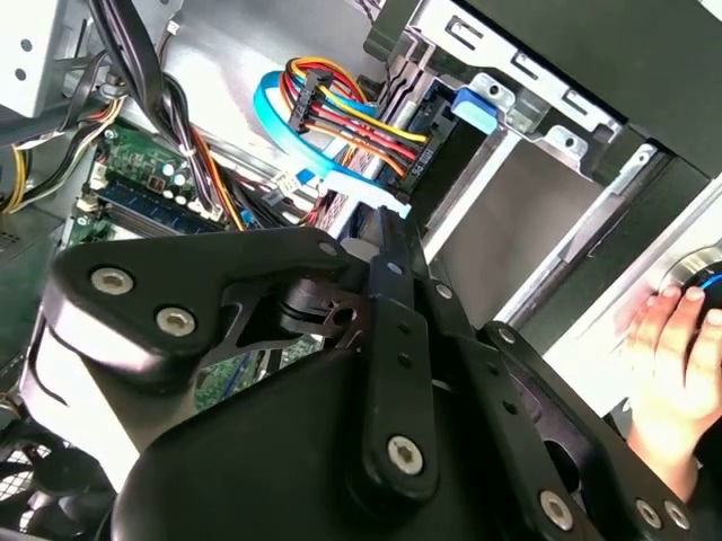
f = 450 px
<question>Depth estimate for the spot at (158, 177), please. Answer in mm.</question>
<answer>Around 309 mm.</answer>
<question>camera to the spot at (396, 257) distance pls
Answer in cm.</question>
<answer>Around 13.2 cm.</answer>
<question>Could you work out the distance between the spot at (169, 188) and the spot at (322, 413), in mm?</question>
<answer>Around 280 mm.</answer>
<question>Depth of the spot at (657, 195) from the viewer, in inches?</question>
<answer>Around 6.3 in.</answer>
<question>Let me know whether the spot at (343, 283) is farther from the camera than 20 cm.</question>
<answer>No.</answer>
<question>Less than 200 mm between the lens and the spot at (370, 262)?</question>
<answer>Yes.</answer>
